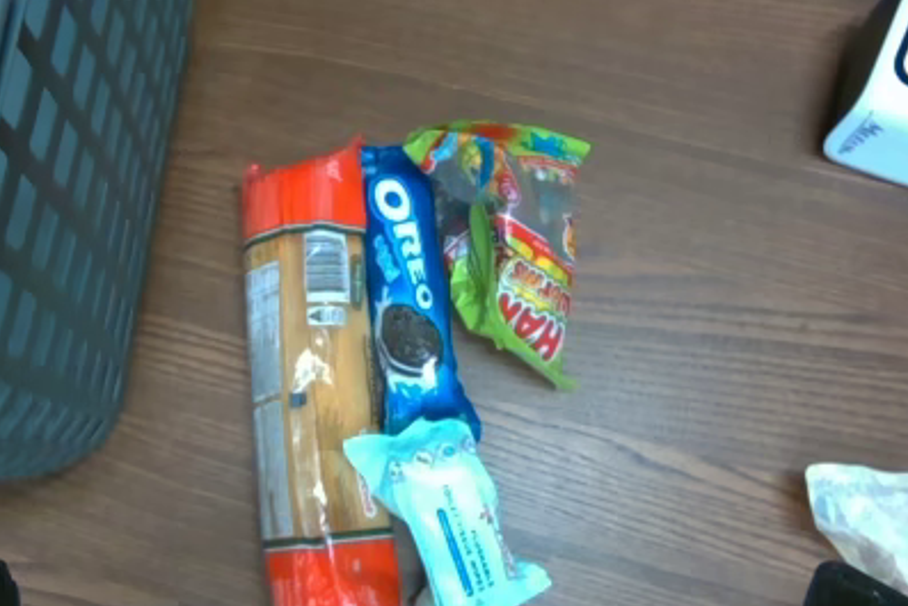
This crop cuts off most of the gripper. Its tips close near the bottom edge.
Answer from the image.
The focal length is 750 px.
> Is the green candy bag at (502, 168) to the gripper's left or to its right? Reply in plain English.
Looks like right.
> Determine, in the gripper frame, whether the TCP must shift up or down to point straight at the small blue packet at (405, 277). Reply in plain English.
Go down.
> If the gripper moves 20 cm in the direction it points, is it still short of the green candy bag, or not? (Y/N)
Y
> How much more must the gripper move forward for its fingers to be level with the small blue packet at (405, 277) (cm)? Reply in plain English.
Something like 34.9 cm.
